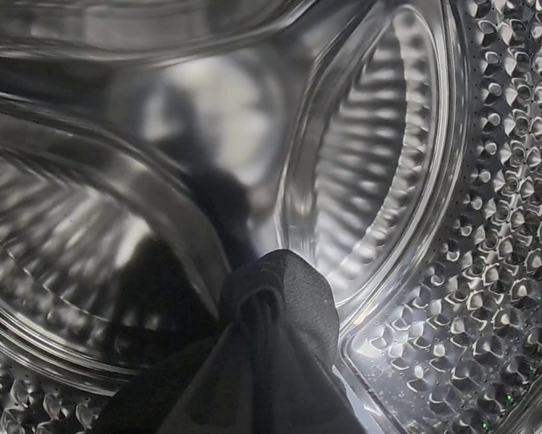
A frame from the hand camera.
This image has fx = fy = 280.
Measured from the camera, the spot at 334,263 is 252 mm away.
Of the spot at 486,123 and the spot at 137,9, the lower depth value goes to the spot at 137,9.
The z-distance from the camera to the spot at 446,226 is 261 mm.
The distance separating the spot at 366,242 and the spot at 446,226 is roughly 88 mm.
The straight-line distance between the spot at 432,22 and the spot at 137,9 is 254 mm.
